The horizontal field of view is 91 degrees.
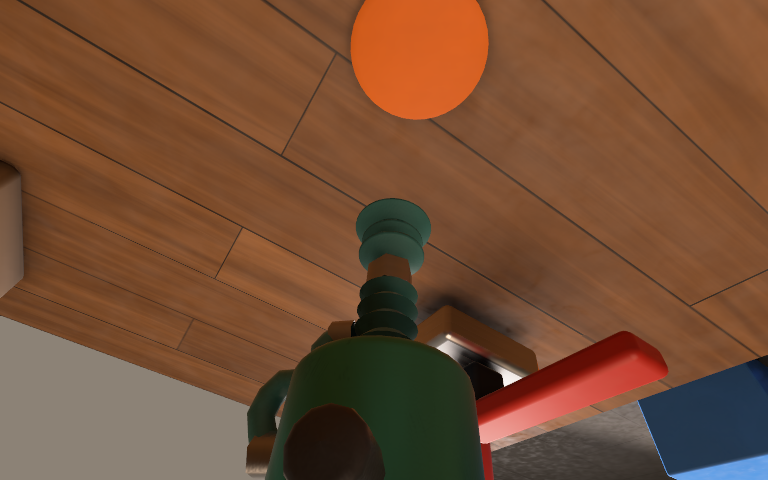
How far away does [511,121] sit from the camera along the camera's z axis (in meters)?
0.337

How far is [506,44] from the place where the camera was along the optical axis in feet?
0.976

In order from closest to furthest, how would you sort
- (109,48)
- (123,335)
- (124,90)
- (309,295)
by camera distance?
(109,48)
(124,90)
(309,295)
(123,335)

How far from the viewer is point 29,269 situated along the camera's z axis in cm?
56.0

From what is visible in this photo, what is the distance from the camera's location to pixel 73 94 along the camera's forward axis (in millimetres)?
365

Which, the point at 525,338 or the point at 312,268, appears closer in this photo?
the point at 312,268

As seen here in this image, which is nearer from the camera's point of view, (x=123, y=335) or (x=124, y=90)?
(x=124, y=90)

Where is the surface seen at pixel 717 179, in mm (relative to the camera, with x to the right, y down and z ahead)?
(313, -57, 353)

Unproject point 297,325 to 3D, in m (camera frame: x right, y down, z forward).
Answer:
(-0.134, 0.132, 0.582)

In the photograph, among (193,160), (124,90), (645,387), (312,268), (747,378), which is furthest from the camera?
(747,378)

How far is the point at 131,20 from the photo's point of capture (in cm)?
31.5

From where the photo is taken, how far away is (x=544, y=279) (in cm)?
46.2

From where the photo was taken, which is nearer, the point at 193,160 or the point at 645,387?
the point at 193,160

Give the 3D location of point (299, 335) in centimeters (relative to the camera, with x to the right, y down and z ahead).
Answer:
(-13.5, 15.2, 60.0)

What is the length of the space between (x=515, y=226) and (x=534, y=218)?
2.1 centimetres

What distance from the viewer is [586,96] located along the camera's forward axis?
0.317 m

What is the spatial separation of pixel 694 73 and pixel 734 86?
3.6 centimetres

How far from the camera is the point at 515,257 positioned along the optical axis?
1.454ft

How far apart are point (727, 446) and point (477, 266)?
198.2 centimetres

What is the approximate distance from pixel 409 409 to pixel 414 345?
12mm

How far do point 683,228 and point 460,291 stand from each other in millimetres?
247

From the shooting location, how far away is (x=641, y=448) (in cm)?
264.3

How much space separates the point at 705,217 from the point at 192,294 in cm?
64.3
